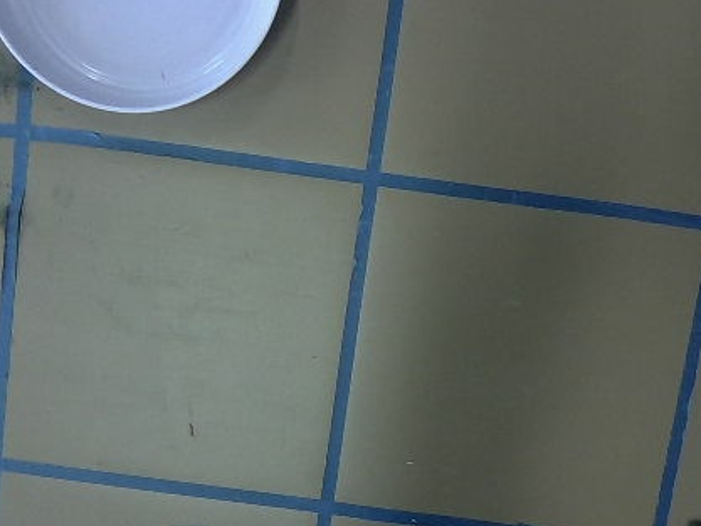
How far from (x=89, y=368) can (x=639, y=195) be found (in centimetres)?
40.3

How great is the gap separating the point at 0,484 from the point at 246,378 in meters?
0.196

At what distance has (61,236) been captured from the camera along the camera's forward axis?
0.549 m

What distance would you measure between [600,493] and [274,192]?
1.037ft

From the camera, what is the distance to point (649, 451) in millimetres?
547

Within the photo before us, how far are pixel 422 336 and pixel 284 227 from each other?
0.403 feet

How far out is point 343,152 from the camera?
0.532m

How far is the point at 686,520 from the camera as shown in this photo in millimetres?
551

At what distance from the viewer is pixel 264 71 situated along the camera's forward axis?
52.8 centimetres

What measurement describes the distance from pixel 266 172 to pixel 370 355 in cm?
14.7

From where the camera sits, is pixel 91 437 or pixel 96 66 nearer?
pixel 96 66

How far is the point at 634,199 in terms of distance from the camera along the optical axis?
20.70 inches

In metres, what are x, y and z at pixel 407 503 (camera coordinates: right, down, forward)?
(0.041, 0.173, 0.560)

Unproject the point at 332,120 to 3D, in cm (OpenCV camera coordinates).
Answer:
(-1.2, -9.7, 53.0)

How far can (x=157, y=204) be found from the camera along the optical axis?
54.3cm

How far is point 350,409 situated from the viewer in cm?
55.4

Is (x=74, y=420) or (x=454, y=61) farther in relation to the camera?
(x=74, y=420)

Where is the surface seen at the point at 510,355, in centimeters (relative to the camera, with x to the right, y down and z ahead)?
(11.2, 6.5, 54.3)

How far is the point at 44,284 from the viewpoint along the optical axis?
1.817ft

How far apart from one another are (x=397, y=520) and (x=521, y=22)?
359 mm
